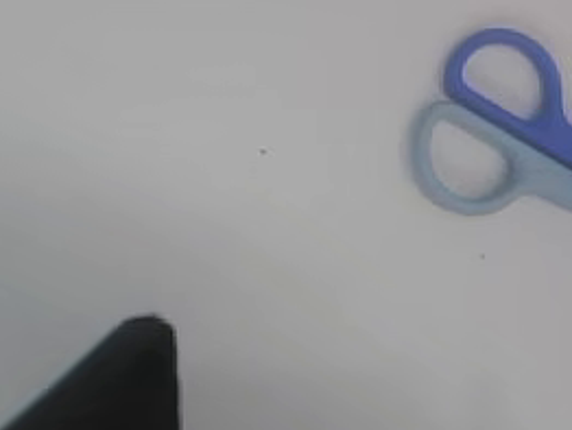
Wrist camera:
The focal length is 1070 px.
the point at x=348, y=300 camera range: 29 cm.
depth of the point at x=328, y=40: 28 cm.
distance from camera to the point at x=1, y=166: 27 cm.
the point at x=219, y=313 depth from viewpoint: 28 cm.
